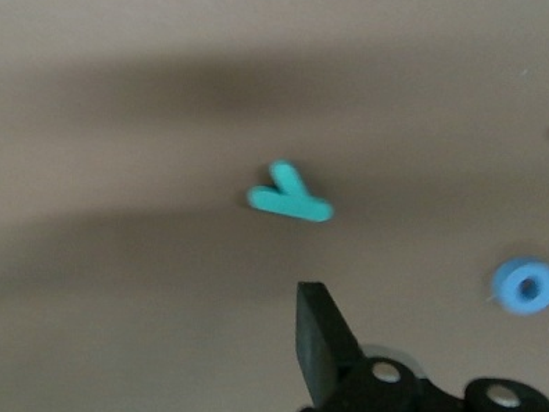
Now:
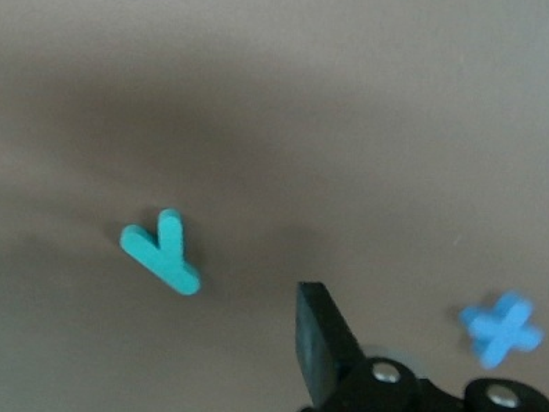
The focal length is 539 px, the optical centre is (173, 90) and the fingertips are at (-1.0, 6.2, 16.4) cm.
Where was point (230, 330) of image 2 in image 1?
[376, 235]
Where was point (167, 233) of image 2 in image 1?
[285, 179]
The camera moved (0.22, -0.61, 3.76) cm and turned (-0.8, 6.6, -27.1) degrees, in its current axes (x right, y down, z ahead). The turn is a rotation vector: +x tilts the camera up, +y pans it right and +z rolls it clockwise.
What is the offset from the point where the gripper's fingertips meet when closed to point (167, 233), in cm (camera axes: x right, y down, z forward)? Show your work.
Match in image 1: (285, 179)
Lens distortion: small
With the camera's turn undone = (285, 179) rotated by (0.8, -6.6, 27.1) degrees = (174, 197)
Disparity in y = 197 - 233 = -36 px
Pixels from centre = 197 - 90 = 107 px
Depth = (focal length · move down - pixels from centre · move ahead) / disparity = (539 · (-0.61) - 107 · 3.76) / (-36) = (-328.79 - 402.32) / (-36) = -731.11 / (-36) = 20.3 cm
Right of the camera = (x - centre x) · depth / focal length = (167 - 173) · 20.3 / 539 = -0.2 cm
Down from the camera = (y - centre y) · depth / focal length = (233 - 90) · 20.3 / 539 = 5.4 cm
From the fingertips = (right, down, depth) - fingertips = (-0.2, 5.4, 20.3) - (-1.0, 6.2, 16.4) = (0.8, -0.8, 3.9) cm
If I closed now, would that point be between the fingertips? no
